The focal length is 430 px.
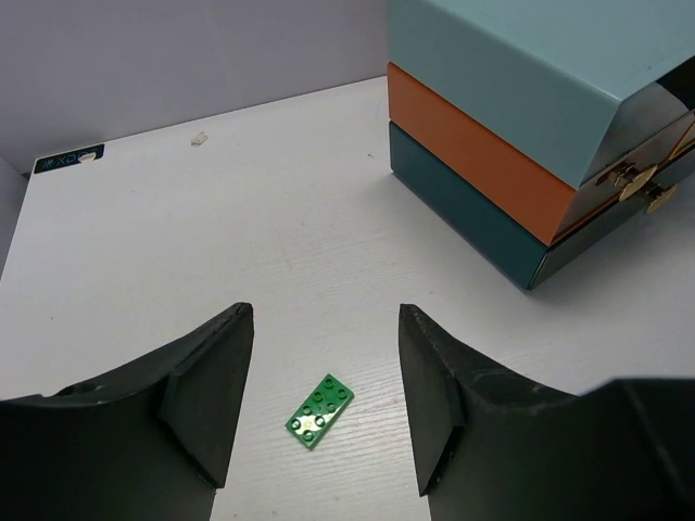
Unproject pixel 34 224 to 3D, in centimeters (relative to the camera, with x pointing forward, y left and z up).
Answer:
(59.4, 43.0, 5.7)

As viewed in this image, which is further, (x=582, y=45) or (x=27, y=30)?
(x=27, y=30)

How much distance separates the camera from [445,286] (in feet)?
1.509

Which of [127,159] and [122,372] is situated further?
[127,159]

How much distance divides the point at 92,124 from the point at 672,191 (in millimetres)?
769

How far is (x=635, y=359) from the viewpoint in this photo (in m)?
0.392

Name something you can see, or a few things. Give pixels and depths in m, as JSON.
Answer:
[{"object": "green plate", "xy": [320, 408], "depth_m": 0.398}, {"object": "table", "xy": [218, 217], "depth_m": 0.556}]

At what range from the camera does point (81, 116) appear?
2.086ft

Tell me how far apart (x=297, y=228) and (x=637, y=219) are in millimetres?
392

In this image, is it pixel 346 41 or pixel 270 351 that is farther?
pixel 346 41

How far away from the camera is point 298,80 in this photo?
661 mm

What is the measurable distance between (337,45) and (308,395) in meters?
0.502

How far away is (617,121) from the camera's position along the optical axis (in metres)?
0.263

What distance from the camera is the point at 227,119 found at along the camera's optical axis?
66.7 centimetres

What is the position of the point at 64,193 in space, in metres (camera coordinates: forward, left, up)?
(0.621, 0.404, 0.104)

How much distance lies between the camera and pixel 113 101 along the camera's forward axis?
24.67 inches

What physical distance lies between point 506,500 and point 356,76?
2.289 ft

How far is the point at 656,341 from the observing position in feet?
1.309
